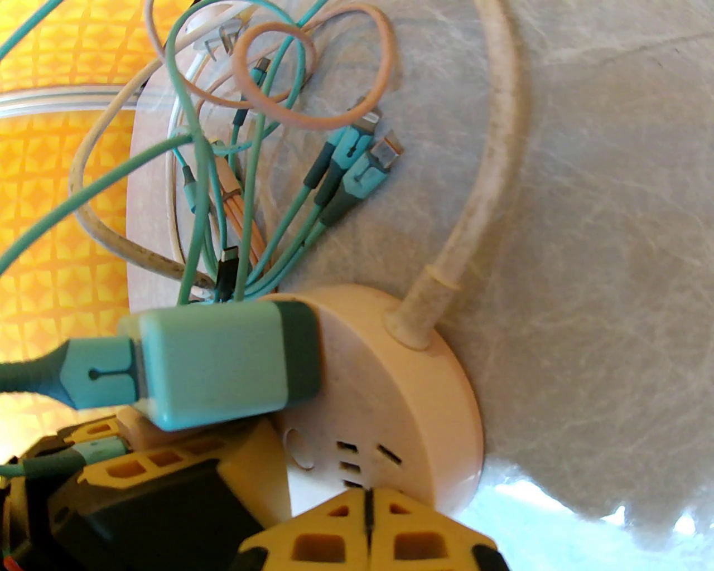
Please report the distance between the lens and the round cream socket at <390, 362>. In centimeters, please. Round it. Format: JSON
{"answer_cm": 9}
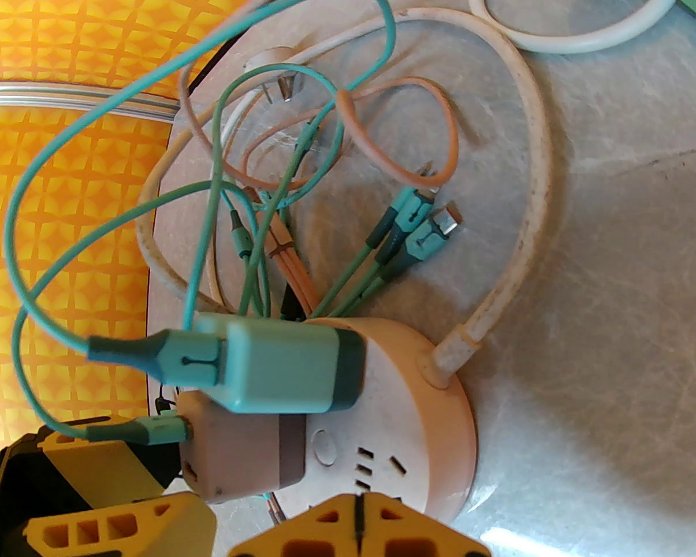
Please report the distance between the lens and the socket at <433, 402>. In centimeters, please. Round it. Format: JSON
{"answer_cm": 11}
